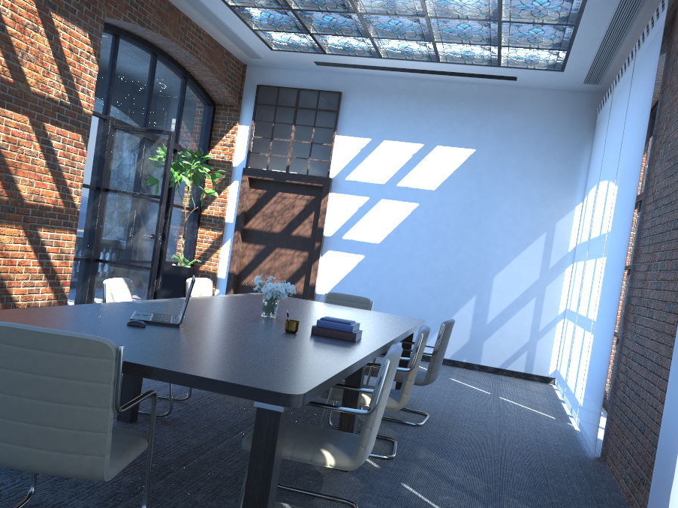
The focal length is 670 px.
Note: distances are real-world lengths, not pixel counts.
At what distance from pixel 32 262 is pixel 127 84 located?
2.89 m

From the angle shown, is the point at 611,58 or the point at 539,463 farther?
the point at 611,58

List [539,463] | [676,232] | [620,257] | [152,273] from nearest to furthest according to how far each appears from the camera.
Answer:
[676,232], [539,463], [620,257], [152,273]

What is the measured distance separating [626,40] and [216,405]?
5577 millimetres

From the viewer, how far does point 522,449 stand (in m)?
5.35

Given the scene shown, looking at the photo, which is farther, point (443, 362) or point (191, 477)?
point (443, 362)

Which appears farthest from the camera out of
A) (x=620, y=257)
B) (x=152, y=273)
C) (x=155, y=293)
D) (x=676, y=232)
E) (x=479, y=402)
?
(x=155, y=293)

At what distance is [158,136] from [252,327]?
13.9ft

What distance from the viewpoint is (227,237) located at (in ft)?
33.7

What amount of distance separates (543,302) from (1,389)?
25.8ft

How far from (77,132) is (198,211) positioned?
377cm

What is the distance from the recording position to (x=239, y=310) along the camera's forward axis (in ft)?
16.7

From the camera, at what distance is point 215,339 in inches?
137

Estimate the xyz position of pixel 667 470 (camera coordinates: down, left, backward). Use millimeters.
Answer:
(1089, -1651, -3328)

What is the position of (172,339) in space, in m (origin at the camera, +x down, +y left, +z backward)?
(0.42, 0.82, -3.27)

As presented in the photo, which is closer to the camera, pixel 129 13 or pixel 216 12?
pixel 129 13

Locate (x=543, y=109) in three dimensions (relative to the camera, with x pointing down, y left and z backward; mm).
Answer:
(-1977, -2815, -9248)

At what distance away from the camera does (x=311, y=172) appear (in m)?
9.93

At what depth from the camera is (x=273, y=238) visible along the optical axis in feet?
33.3

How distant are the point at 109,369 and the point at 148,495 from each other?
0.92 metres

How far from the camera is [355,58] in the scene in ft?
30.0

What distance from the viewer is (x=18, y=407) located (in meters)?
2.44

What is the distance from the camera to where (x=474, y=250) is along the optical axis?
940 cm
